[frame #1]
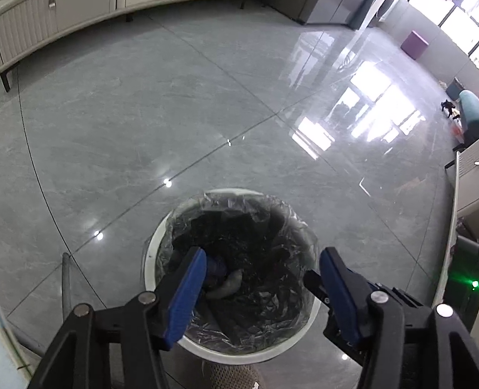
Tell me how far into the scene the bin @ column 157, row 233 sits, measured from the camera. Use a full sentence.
Looking through the camera, the bin @ column 157, row 233 is about 0.294 m away.

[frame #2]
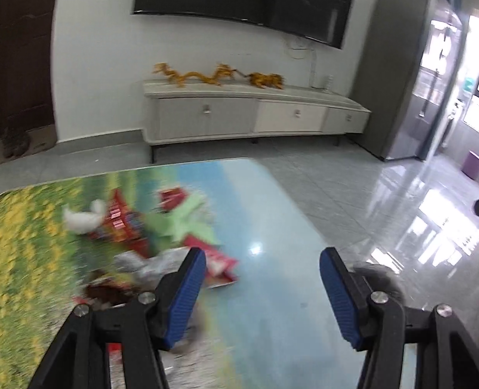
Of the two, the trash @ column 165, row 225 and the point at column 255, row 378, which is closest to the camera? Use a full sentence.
Between the trash @ column 165, row 225 and the point at column 255, row 378, the one more in the foreground is the point at column 255, row 378.

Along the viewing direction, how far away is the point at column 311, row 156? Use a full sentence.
The photo places the point at column 311, row 156 at a depth of 1.673 m.

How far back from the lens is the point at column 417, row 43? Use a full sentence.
Along the camera's viewing axis, the point at column 417, row 43 is 1.208 m out.

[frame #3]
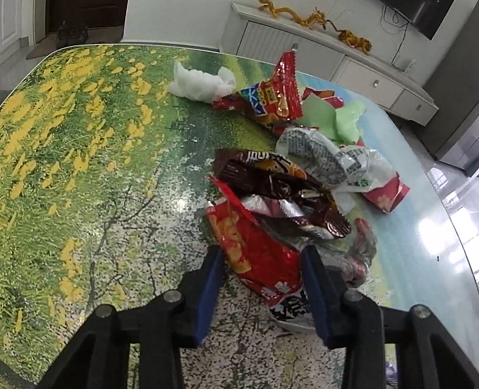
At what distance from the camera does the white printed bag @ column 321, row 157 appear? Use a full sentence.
In camera coordinates, the white printed bag @ column 321, row 157 has a depth of 0.144 m.

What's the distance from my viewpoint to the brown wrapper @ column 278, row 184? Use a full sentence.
From the lens, the brown wrapper @ column 278, row 184 is about 0.146 m away.

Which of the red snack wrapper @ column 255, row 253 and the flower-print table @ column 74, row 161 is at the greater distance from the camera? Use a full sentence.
Between the red snack wrapper @ column 255, row 253 and the flower-print table @ column 74, row 161, the greater distance from the camera belongs to the flower-print table.

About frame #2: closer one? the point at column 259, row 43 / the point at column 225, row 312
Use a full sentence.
Looking at the point at column 259, row 43 and the point at column 225, row 312, what sits nearer the lens is the point at column 225, row 312.

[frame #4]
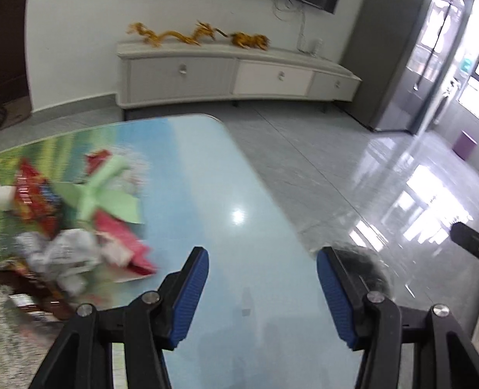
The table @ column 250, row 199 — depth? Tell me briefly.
The depth of the table @ column 250, row 199 is 0.286 m.

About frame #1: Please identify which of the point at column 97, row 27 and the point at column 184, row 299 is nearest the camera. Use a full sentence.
Measured from the camera, the closer of the point at column 97, row 27 and the point at column 184, row 299 is the point at column 184, row 299.

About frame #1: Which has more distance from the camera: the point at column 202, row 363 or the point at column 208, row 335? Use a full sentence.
Given the point at column 208, row 335 and the point at column 202, row 363, the farther one from the lens is the point at column 202, row 363.

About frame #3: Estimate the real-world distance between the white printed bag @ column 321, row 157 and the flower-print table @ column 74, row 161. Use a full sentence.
Measured in 3D, the distance from the white printed bag @ column 321, row 157 to the flower-print table @ column 74, row 161 is 0.177 m.

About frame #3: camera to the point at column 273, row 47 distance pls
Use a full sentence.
The point at column 273, row 47 has a depth from the camera of 1.007 m.

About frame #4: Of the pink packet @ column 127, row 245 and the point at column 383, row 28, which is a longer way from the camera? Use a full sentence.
Between the pink packet @ column 127, row 245 and the point at column 383, row 28, the more distant from the lens is the point at column 383, row 28.

